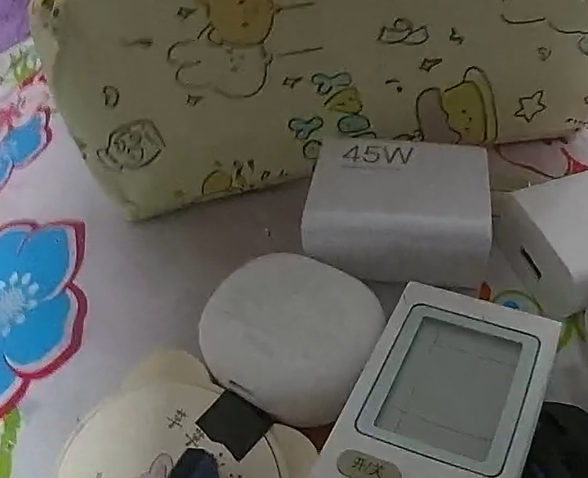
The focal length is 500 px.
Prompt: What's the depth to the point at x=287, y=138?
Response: The depth of the point at x=287, y=138 is 17.3 cm.

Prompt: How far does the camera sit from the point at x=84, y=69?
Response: From where the picture was taken, the point at x=84, y=69 is about 13.6 cm away.

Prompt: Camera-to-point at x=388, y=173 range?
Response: The camera is separated from the point at x=388, y=173 by 15.4 cm.

